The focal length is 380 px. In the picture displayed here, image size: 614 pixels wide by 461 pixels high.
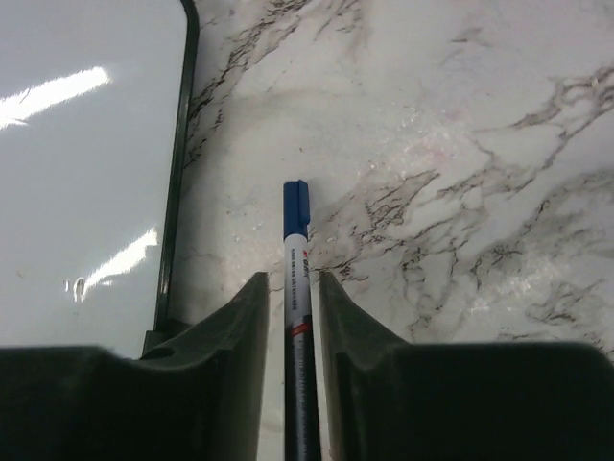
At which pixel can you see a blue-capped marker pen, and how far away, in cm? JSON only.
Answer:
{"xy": [297, 249], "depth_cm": 14.8}

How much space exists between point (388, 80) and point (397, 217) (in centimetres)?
7.0

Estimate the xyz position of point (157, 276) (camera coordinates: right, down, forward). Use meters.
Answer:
(-0.076, 0.022, 0.187)

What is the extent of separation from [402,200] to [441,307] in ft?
0.186

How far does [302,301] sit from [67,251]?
0.119 meters

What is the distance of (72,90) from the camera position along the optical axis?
0.171 m

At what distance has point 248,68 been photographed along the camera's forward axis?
206 mm

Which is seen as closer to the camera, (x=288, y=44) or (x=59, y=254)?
(x=59, y=254)

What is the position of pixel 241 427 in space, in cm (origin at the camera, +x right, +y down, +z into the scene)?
(-1.8, 5.0, 9.7)

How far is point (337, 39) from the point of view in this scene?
195mm

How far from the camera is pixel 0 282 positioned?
0.546ft

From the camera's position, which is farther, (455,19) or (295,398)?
(455,19)

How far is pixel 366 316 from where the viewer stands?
0.104m

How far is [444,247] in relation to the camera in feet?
0.608

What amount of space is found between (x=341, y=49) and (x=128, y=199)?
0.430 ft

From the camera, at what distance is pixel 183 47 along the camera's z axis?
0.606 ft

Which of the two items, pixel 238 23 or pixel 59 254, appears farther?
pixel 238 23

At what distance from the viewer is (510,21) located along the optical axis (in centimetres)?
17.7
